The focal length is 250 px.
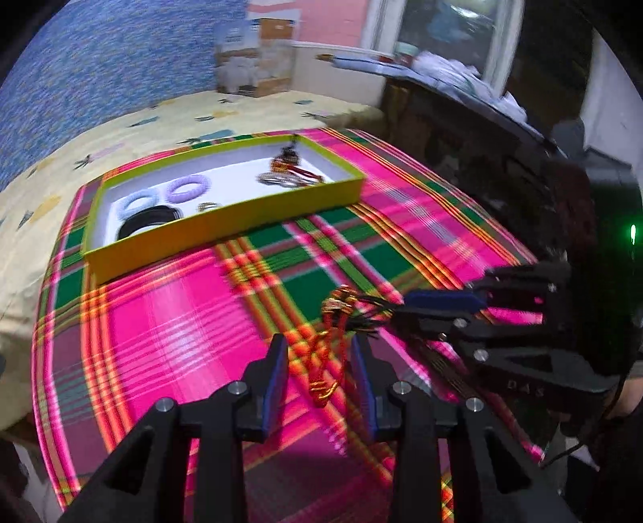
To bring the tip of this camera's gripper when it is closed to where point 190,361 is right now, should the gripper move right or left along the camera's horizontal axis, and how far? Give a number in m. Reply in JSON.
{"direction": "left", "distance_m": 0.075}

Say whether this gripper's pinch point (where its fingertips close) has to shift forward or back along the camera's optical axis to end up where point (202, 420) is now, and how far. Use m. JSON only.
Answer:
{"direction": "back", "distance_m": 0.066}

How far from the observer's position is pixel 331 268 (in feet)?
0.633

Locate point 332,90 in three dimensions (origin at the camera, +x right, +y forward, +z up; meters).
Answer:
(0.082, 1.144, 1.085)

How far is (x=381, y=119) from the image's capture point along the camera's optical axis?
105.0cm

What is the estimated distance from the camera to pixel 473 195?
0.643m

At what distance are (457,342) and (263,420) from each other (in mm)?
103

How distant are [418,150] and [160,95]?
4.871ft

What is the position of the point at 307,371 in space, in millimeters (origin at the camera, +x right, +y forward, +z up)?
(-6, 136, -55)

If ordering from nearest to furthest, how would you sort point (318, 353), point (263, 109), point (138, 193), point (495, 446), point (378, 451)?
point (495, 446) < point (378, 451) < point (318, 353) < point (138, 193) < point (263, 109)

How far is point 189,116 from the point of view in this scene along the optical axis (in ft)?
2.503

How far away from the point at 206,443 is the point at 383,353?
0.403ft

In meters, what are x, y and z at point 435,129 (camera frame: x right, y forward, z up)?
(0.634, 1.053, 0.793)

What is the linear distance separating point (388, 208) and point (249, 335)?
20.6 cm

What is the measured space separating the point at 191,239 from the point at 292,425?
15.3cm

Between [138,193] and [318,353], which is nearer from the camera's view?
[318,353]

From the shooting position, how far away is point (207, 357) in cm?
13.0

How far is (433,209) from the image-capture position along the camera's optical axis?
0.289 metres

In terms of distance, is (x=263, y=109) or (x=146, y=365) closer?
(x=146, y=365)

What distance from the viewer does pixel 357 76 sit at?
1.015 meters

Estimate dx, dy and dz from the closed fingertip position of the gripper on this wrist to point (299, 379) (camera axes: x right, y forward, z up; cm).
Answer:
(-1.0, 0.1, -2.4)

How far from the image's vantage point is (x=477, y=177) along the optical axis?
2.179 feet

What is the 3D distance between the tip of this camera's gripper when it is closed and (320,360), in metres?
0.019

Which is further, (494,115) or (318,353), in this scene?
(494,115)

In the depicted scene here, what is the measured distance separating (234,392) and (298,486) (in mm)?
70

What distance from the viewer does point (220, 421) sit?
6.1 cm

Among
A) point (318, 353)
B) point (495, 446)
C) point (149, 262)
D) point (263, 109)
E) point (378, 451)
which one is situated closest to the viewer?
point (495, 446)
